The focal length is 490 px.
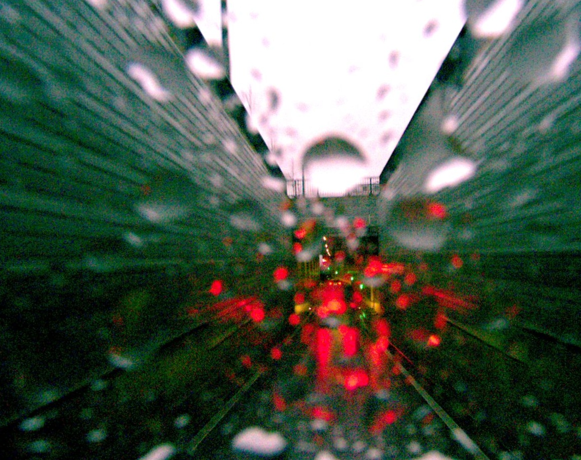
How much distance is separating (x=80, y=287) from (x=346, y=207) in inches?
937

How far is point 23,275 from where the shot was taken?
370 centimetres

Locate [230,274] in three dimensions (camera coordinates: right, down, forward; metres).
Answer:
(-1.29, 1.00, 10.81)

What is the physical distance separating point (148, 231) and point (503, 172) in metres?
5.01

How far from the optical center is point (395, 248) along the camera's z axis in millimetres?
19491

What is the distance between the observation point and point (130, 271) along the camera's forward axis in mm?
5578

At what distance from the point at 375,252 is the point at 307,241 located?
6544 millimetres

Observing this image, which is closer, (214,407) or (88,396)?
(88,396)

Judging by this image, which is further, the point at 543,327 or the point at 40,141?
the point at 543,327

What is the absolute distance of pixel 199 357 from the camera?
26.0 feet

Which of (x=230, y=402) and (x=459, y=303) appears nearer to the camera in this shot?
(x=230, y=402)

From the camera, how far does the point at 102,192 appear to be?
501cm

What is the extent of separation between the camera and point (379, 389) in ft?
24.5

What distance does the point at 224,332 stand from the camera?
9.95m

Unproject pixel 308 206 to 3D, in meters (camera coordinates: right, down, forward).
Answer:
(1.06, -1.24, 27.89)

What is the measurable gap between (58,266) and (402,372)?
6.89 m

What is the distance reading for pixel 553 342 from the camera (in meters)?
5.56

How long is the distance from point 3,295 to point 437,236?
9.95 metres

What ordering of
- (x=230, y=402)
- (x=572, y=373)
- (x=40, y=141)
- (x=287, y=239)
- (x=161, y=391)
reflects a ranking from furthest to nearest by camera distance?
1. (x=287, y=239)
2. (x=230, y=402)
3. (x=161, y=391)
4. (x=572, y=373)
5. (x=40, y=141)

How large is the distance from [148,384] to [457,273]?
676cm

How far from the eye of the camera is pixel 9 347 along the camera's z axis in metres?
3.50

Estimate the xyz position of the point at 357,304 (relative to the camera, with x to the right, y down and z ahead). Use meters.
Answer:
(2.95, 3.28, 20.97)

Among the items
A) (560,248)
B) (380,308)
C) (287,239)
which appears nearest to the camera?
(560,248)
